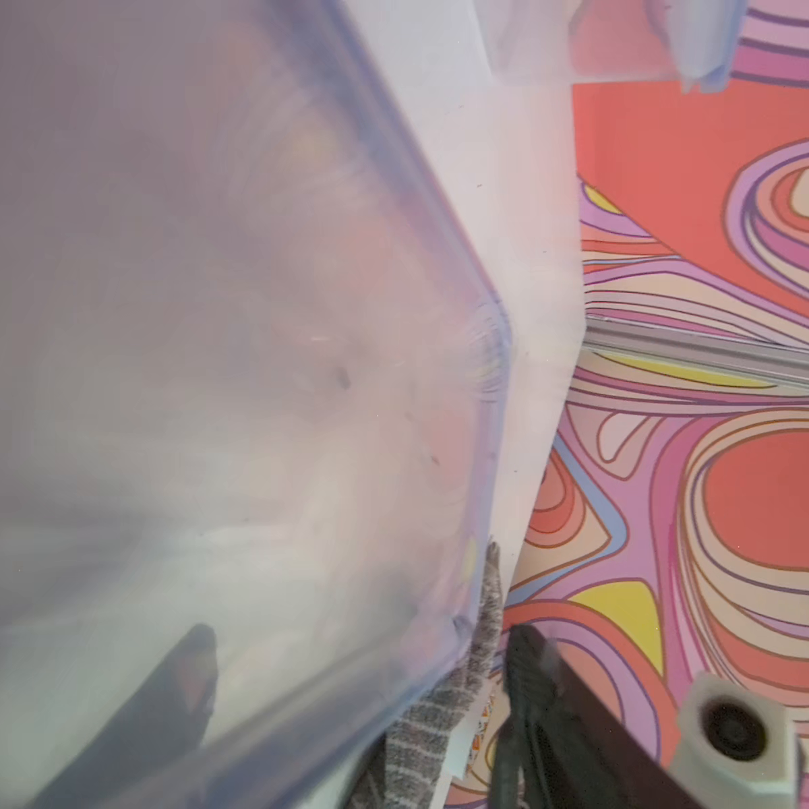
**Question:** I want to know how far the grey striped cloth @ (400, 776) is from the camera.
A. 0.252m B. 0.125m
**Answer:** A

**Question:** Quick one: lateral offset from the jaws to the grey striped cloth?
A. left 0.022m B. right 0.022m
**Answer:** B

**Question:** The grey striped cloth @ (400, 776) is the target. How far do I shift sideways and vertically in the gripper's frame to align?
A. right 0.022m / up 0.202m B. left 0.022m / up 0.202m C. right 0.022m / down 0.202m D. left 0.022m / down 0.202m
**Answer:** C

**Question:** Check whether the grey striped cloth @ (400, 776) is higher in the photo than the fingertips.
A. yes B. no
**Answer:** B

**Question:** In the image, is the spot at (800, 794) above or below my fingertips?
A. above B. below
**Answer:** B

